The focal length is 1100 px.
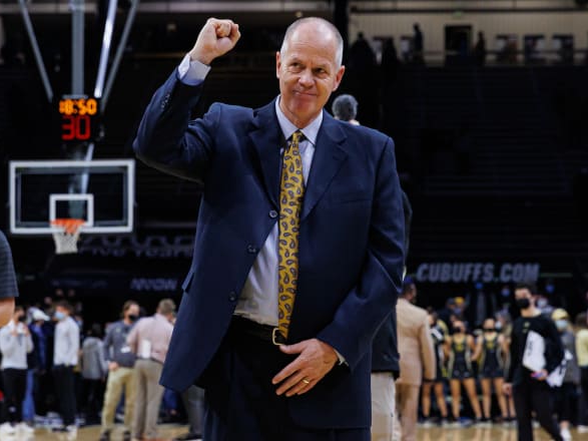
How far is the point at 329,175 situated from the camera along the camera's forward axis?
130 inches

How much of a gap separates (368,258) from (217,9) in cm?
3218

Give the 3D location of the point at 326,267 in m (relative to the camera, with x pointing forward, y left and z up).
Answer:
(3.23, -0.09, -0.14)

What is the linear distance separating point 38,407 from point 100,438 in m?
4.78

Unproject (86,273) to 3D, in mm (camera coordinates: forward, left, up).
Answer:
(22814, 4297, -1090)

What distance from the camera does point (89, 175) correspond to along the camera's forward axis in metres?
15.4

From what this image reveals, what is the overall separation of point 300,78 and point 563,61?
1222 inches

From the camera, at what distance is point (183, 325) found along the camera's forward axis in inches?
127

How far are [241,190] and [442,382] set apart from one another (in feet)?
49.9

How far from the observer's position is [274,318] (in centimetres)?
322

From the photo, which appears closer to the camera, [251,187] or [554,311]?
[251,187]

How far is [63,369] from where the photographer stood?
16.1 meters

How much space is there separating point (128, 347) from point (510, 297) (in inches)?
395

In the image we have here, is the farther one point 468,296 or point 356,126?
point 468,296

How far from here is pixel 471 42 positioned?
3684 cm

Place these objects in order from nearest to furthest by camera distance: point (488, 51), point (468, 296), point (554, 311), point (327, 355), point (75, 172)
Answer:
point (327, 355)
point (75, 172)
point (554, 311)
point (468, 296)
point (488, 51)

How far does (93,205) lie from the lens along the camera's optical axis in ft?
50.1

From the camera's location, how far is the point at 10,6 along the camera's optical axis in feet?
114

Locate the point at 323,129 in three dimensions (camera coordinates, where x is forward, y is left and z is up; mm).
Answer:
(3430, -91, 282)

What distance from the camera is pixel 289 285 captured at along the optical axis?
10.5ft

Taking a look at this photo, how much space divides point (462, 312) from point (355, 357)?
57.0ft

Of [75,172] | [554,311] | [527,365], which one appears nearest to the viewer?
[527,365]

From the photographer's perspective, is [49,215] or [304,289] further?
[49,215]
